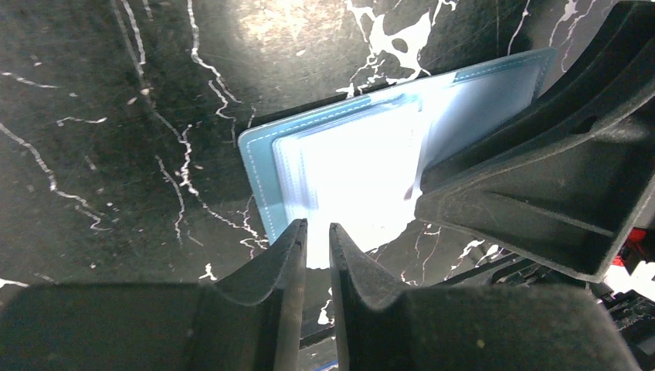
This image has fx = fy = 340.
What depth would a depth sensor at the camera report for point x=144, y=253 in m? approximately 0.155 m
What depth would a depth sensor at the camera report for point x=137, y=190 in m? approximately 0.132 m
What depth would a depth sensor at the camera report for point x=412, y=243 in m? approximately 0.251 m
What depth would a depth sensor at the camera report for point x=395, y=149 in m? approximately 0.162 m
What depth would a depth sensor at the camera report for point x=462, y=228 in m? approximately 0.165 m
